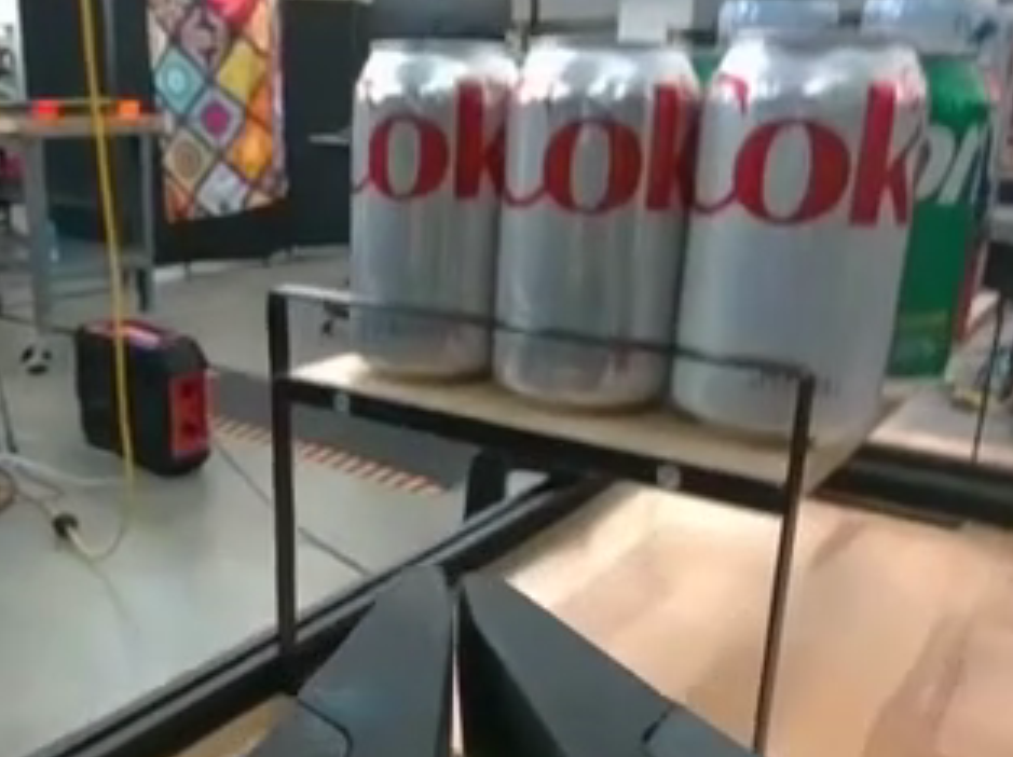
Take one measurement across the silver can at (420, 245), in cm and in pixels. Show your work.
True size ≈ 11.9 cm
Opposite edges: (409, 377), (437, 45)
Size in the image = sqrt((437 - 409)^2 + (377 - 45)^2) = 333 px
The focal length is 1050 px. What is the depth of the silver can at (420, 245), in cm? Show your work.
Depth = focal length * true size / size in the image = 1050 * 11.9 / 333 = 37.5 cm
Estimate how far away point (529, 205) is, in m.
0.349
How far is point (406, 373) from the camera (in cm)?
40.4
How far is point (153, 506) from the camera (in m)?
2.880
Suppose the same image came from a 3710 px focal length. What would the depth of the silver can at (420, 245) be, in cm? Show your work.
Depth = focal length * true size / size in the image = 3710 * 11.9 / 333 = 132.6 cm
